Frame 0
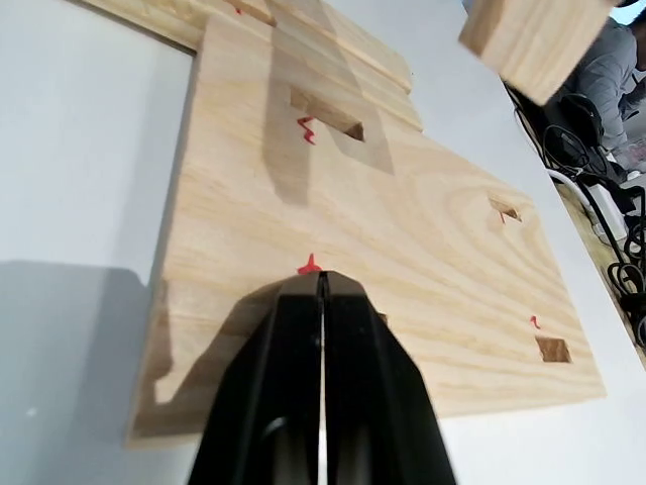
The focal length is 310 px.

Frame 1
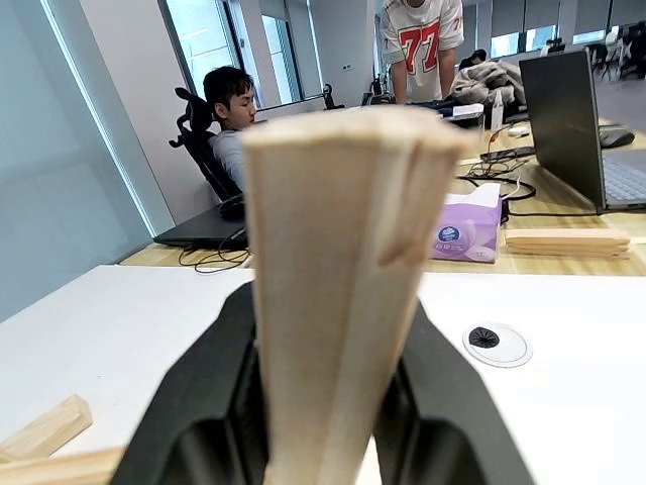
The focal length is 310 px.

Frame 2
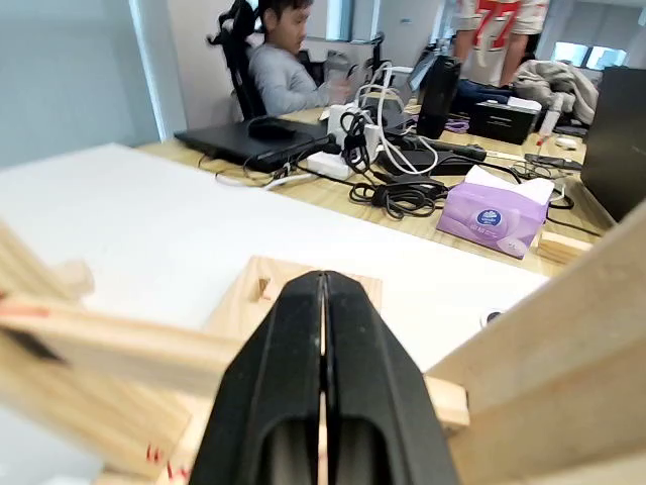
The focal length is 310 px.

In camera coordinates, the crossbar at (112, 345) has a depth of 90 millimetres.
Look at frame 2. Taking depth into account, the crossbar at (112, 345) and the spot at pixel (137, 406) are 84 millimetres apart.
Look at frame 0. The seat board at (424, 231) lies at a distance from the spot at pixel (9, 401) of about 154 millimetres.
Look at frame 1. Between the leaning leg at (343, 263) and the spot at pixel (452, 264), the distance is 417 millimetres.
